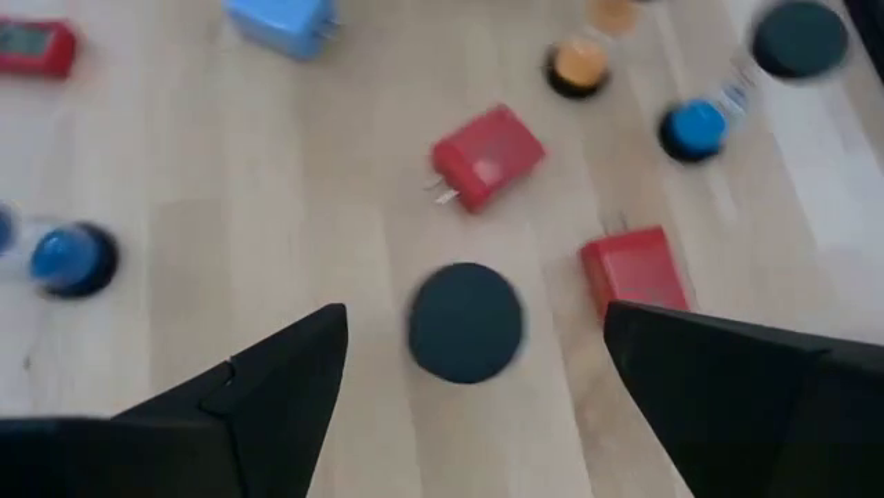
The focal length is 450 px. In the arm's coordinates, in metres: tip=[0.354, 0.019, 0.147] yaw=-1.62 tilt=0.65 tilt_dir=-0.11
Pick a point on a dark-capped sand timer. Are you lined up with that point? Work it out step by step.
Dark-capped sand timer: pixel (464, 323)
Where the gripper would land if lowered straight down: (460, 345)
Gap right in the image ≈ 0.002 m
Gap up in the image ≈ 0.009 m
Image right, in the arm's axes = (cos(yaw), sin(yaw)) = (cos(-1.62), sin(-1.62)) = (-0.049, -0.999)
Image up, in the arm's axes = (-sin(yaw), cos(yaw)) = (0.999, -0.049)
Move = gap right · image right + gap up · image up = 0.002 · (-0.049, -0.999) + 0.009 · (0.999, -0.049) = (0.009, -0.002) m
New position = tip + move = (0.354, 0.019) + (0.009, -0.002) = (0.363, 0.017) m
Distance to move = √(0.009² + (-0.002)²) = 0.009 m
Lined up (within 0.02 m)? 0.009 < 0.02, so yes
